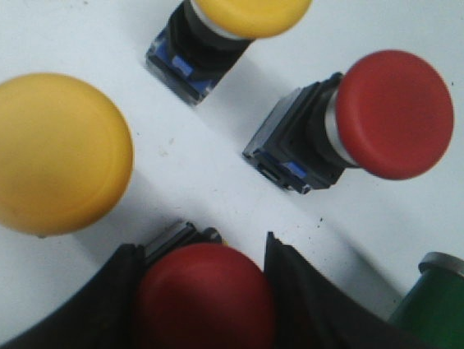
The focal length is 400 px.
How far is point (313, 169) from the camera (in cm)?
14.9
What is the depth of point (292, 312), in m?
0.10
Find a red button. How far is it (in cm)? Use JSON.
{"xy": [394, 111], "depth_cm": 11.5}
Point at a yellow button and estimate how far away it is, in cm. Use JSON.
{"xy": [46, 144], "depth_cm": 9.2}
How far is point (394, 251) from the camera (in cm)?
20.2
